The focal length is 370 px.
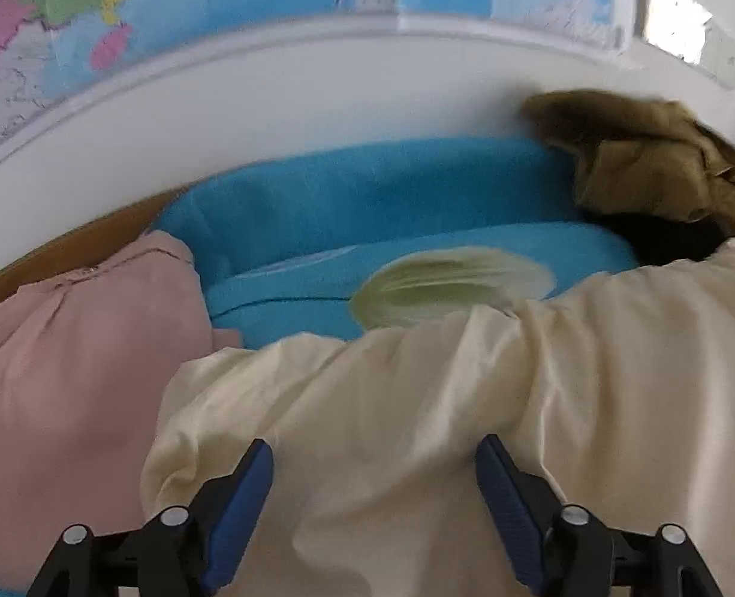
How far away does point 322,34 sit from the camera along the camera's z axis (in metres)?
0.210

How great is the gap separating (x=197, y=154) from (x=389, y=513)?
0.905 ft

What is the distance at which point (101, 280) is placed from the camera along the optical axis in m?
0.193

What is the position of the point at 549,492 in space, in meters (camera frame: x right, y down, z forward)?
(0.044, 0.046, 0.072)

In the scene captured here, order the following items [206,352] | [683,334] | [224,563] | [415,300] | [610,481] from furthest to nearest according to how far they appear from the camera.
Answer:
[415,300], [206,352], [683,334], [610,481], [224,563]

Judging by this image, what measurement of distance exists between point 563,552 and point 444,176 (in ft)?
0.902

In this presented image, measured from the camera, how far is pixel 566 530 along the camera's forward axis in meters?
0.058

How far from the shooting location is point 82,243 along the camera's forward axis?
24.3 cm

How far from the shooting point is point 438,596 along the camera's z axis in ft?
0.234

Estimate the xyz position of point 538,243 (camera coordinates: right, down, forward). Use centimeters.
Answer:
(12.0, -4.2, 24.0)

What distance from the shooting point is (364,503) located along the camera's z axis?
89mm

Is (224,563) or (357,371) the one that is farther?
(357,371)

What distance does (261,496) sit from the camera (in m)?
0.089

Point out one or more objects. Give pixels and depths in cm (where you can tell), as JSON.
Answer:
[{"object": "large cream garment", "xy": [582, 416], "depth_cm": 9.7}, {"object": "blue bedding", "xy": [372, 201], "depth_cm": 27.9}, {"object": "map", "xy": [192, 9]}, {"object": "pink garment", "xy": [54, 386]}]

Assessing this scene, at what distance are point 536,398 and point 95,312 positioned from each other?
0.709 ft

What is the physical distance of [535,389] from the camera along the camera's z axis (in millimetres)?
102

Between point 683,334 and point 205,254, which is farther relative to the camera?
point 205,254

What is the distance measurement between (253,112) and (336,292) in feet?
0.507
